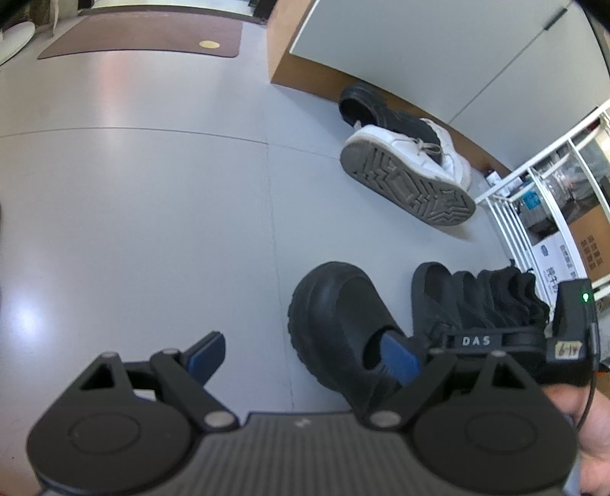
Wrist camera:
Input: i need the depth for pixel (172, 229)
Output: 320 mm.
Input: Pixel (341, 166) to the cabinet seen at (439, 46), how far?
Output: 388 mm.
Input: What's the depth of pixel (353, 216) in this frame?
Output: 454 mm.
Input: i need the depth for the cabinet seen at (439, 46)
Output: 422 mm.
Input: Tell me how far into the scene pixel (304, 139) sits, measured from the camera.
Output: 487 mm.
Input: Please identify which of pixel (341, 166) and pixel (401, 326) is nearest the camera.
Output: Pixel (401, 326).
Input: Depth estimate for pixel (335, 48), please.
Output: 447 mm.
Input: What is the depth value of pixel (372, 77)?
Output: 520 mm.
